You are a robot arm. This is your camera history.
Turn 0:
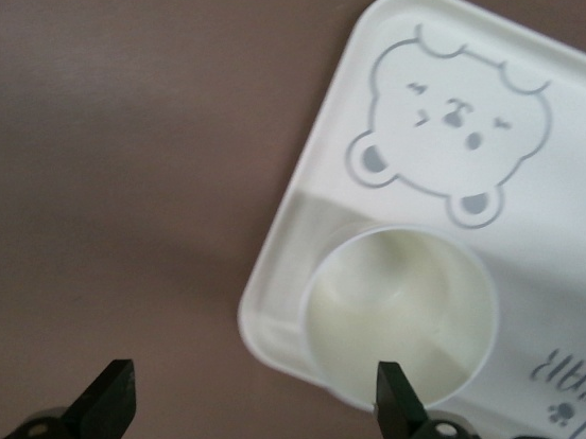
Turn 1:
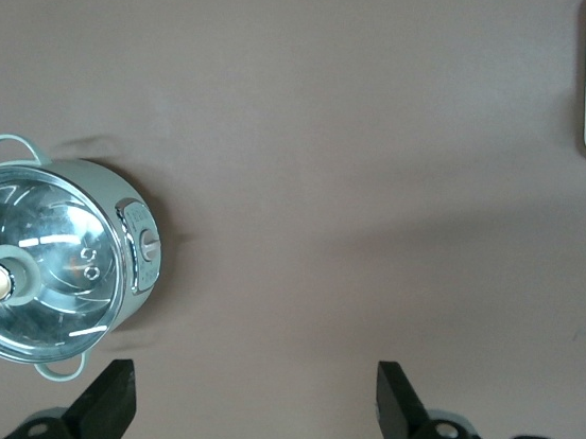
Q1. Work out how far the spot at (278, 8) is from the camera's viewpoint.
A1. about 548 mm

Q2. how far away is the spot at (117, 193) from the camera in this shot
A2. about 516 mm

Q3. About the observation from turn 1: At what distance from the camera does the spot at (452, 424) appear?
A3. about 118 mm

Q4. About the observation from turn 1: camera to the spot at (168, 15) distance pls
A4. about 552 mm

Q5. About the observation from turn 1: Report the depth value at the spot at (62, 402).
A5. about 648 mm

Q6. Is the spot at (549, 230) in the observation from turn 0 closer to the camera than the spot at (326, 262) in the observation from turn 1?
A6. yes

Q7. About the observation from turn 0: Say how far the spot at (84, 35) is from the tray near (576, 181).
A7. about 288 mm

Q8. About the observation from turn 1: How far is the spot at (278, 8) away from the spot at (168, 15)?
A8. about 149 mm

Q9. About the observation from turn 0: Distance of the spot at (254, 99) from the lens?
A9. about 232 mm

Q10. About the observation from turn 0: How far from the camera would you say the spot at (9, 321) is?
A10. about 251 mm

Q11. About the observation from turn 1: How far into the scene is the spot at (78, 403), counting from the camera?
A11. about 118 mm

